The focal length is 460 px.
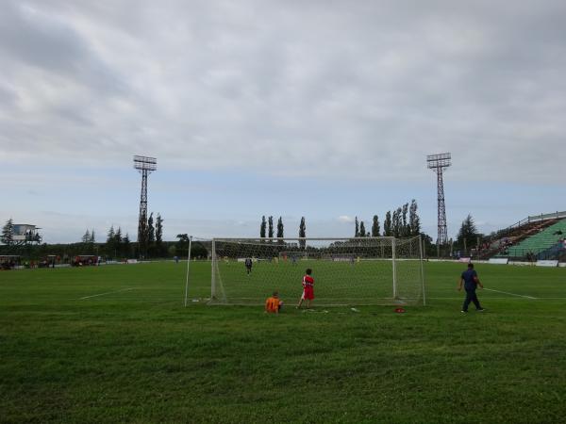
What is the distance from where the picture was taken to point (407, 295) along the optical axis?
57.8 feet

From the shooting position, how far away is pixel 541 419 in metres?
5.47

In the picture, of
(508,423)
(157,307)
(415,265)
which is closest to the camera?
(508,423)

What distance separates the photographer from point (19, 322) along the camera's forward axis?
11266 millimetres

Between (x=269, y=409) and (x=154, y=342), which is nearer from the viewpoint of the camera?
(x=269, y=409)

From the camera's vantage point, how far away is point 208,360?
808cm

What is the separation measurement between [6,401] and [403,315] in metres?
9.22

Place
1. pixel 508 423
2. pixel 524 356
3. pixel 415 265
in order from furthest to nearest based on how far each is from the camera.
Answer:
pixel 415 265 > pixel 524 356 > pixel 508 423

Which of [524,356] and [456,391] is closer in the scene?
[456,391]

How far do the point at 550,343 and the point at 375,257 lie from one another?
40.5 ft

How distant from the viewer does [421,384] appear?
22.1ft

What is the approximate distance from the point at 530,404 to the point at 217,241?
1199 cm

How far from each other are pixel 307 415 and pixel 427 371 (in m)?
2.52

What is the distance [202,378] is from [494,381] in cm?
437

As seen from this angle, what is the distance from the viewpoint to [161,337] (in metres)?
9.55

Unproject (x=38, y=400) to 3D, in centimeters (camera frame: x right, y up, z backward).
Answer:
(-338, -261, -642)

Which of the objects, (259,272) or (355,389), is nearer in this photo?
(355,389)

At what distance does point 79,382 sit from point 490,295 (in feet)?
52.2

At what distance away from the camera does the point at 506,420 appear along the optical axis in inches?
215

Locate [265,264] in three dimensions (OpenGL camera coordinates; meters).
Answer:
(-0.81, -2.43, -21.62)

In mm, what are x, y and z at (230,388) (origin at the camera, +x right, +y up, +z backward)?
(-763, -2578, -6777)

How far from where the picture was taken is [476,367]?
24.3 feet

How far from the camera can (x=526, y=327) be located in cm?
1038
